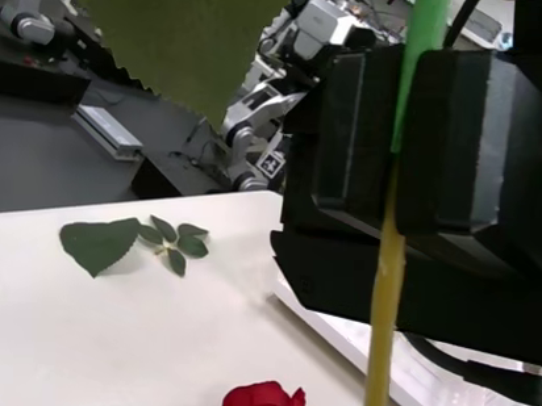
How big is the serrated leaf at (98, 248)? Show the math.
Real size ≈ 6.8 cm
Edge pixels: (66, 251), (130, 246)
Size in pixels = √((130 − 66)² + (251 − 246)²) = 64 px
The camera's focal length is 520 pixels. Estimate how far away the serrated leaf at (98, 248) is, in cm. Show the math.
Distance = focal length × real size / size in pixels = 520 × 6.8 / 64 = 55.2 cm
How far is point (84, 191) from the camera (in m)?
2.258
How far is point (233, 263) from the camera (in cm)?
75.7
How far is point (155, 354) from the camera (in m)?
0.505
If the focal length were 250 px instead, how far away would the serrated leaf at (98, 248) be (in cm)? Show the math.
Distance = focal length × real size / size in pixels = 250 × 6.8 / 64 = 26.6 cm
